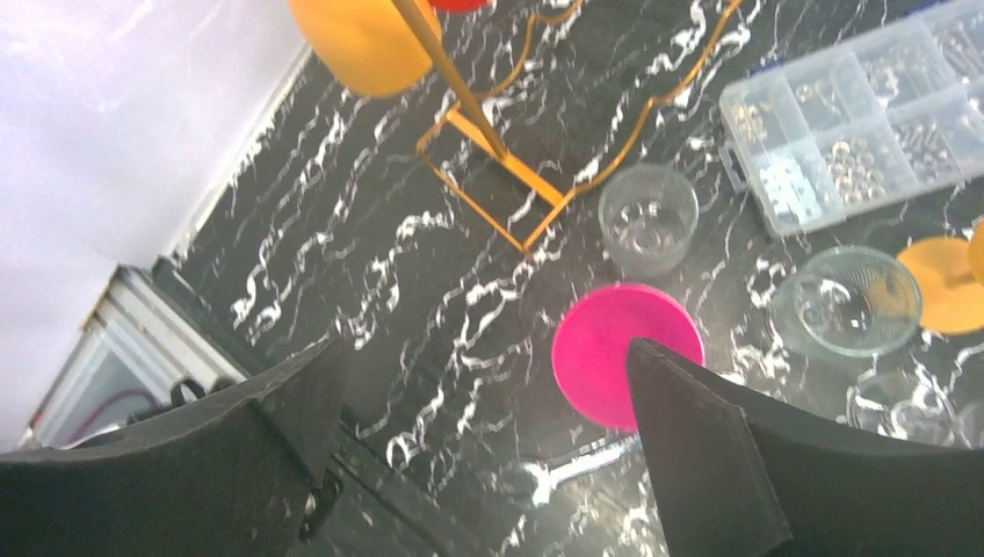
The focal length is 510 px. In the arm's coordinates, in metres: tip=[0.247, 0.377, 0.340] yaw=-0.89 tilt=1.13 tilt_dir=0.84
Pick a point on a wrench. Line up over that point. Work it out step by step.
Wrench: at (530, 478)
Spot straight below the gripper: (570, 374)
Offset right in the image ≈ -0.065 m
Offset up in the image ≈ -0.082 m
Image right, in the arm's axes = (cos(yaw), sin(yaw)) = (cos(-0.89), sin(-0.89)) = (0.629, -0.777)
Image up, in the arm's axes = (-sin(yaw), cos(yaw)) = (0.777, 0.629)
Move = offset right × image right + offset up × image up = -0.065 × (0.629, -0.777) + (-0.082) × (0.777, 0.629) = (-0.105, -0.001) m
Target = tip + move = (0.247, 0.377) + (-0.105, -0.001) = (0.142, 0.376) m
Length of the move = √((-0.105)² + (-0.001)²) = 0.105 m
Lined up before the move (within 0.02 m)? 0.105 ≥ 0.02, so no
